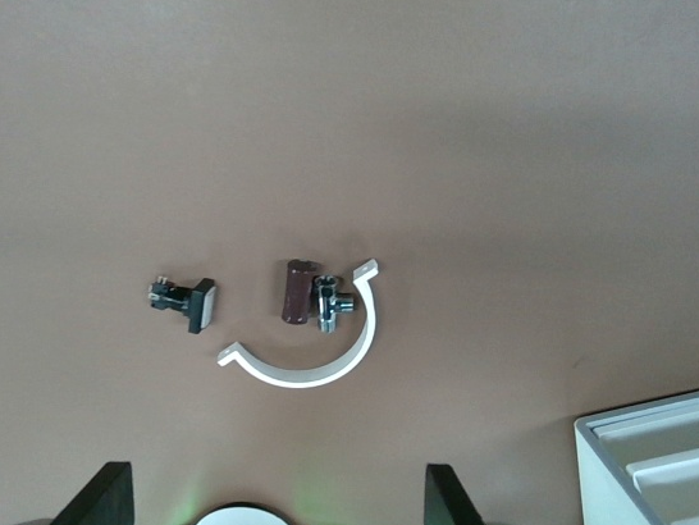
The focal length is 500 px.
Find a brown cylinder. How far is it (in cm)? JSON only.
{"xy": [301, 272], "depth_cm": 48.3}
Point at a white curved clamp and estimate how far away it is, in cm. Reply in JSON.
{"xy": [287, 378], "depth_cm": 55.3}
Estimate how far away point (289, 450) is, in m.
0.62
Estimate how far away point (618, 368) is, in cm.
56.2
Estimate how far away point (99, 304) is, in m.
0.53
